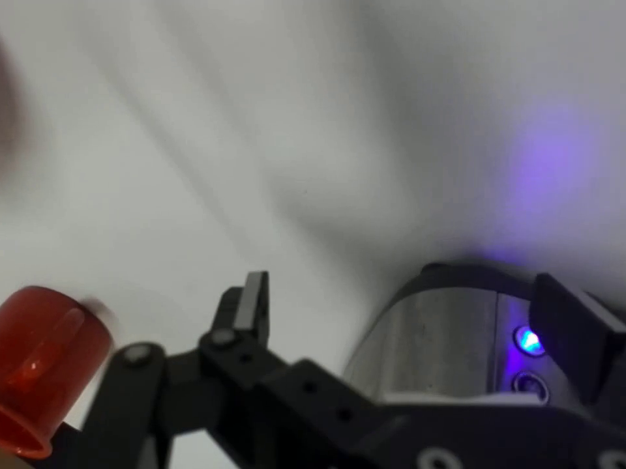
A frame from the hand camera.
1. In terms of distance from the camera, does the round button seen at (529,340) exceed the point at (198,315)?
Nope.
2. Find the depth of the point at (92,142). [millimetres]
240
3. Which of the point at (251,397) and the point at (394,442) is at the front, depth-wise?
point at (394,442)
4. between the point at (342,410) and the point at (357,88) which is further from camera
point at (357,88)
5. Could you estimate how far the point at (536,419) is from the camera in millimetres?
92
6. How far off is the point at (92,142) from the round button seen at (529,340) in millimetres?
216
